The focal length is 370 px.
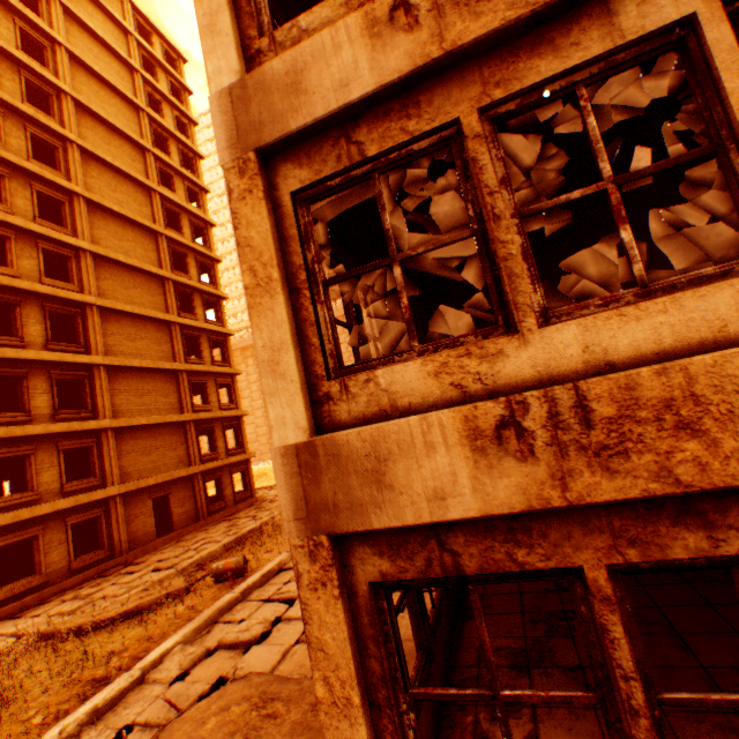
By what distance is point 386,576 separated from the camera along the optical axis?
101 inches

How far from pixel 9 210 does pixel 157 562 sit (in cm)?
1639

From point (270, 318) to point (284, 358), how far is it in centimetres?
34

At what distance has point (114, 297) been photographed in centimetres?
1981

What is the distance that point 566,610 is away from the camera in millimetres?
5066

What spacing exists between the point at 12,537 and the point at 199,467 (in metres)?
8.90

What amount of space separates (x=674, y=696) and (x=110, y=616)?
10595 millimetres

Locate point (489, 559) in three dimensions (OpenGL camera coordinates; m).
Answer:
(0.76, -1.21, -2.35)

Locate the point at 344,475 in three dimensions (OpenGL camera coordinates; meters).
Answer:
(-0.17, -0.73, -2.56)

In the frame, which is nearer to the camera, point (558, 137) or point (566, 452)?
point (566, 452)

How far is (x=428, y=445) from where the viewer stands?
7.84ft

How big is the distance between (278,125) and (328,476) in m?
2.72

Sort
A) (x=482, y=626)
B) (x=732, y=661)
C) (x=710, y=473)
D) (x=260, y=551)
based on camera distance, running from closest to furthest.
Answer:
(x=710, y=473) < (x=482, y=626) < (x=732, y=661) < (x=260, y=551)

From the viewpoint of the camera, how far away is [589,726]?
3.34m

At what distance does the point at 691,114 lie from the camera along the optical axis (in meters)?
4.14

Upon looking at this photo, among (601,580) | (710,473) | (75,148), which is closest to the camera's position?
(710,473)

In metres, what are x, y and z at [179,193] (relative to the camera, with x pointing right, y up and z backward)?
(-13.72, 12.72, -26.69)

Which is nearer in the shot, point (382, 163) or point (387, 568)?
point (387, 568)

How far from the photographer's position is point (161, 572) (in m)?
14.1

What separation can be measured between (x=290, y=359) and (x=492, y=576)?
6.60 feet

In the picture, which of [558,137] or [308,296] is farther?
[558,137]

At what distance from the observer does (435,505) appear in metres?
2.35

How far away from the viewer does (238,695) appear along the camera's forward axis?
14.9ft
